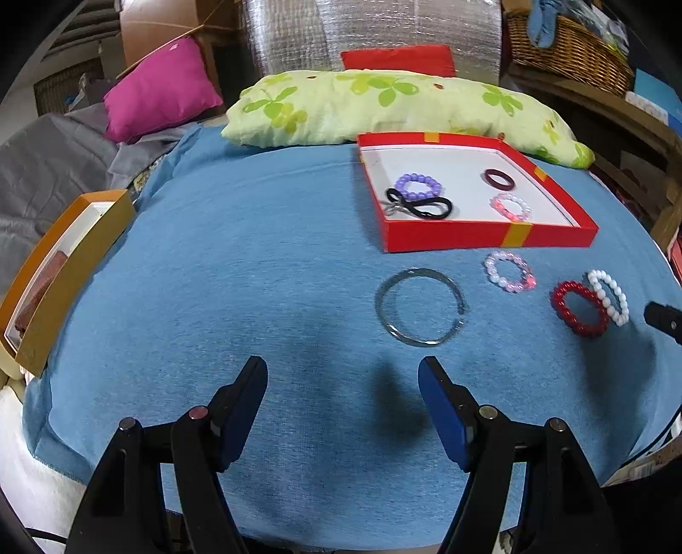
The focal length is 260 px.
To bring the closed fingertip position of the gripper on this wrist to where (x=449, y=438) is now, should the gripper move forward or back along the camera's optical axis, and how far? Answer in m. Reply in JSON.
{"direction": "back", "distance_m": 0.059}

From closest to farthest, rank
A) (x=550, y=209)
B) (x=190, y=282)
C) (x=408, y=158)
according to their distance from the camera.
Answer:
(x=190, y=282) < (x=550, y=209) < (x=408, y=158)

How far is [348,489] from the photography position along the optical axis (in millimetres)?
124

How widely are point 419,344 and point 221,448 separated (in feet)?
0.442

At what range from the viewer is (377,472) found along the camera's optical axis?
12.6cm

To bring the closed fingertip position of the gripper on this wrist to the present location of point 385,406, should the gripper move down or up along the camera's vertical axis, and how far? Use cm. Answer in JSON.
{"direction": "down", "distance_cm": 3.4}

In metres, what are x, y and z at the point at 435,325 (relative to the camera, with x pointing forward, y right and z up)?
(0.171, 0.065, -0.023)

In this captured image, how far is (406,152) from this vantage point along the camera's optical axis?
0.355 metres

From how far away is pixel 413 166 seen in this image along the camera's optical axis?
0.321 meters

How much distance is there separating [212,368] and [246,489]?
90 millimetres

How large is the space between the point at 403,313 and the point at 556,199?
29.7 centimetres

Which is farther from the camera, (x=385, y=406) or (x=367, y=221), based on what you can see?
(x=367, y=221)

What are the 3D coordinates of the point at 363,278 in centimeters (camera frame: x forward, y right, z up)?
(20.3, 1.8, 1.1)

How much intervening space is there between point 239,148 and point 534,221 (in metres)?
0.537

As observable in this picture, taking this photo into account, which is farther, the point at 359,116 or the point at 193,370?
the point at 359,116

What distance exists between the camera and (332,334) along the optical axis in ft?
0.579

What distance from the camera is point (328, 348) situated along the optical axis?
0.558 ft

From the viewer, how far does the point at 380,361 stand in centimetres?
16.2

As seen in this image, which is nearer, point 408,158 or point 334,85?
point 408,158

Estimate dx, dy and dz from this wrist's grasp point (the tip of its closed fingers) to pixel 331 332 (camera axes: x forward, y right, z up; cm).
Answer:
(4.7, -0.6, 0.7)

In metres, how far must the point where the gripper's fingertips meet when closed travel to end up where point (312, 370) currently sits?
0.040

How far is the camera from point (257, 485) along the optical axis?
0.419ft

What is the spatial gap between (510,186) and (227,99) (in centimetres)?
99.4

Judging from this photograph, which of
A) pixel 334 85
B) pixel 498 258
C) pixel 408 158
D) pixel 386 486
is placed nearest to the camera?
pixel 386 486

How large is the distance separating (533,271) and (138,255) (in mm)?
454

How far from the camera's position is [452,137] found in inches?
14.12

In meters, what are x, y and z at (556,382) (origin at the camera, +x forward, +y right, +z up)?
(0.130, 0.153, -0.064)
